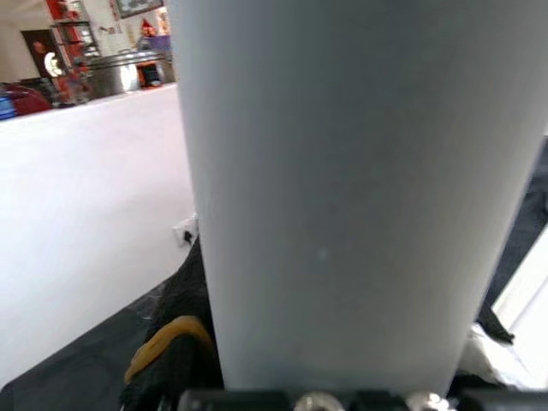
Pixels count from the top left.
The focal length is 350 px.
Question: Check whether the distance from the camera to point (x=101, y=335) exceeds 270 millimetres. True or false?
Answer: True

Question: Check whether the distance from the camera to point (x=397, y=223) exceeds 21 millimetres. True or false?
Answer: True

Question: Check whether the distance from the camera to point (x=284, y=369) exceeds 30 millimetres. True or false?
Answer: True

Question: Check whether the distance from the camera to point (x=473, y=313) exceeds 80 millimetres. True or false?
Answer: False

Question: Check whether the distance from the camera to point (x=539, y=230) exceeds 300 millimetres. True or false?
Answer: True

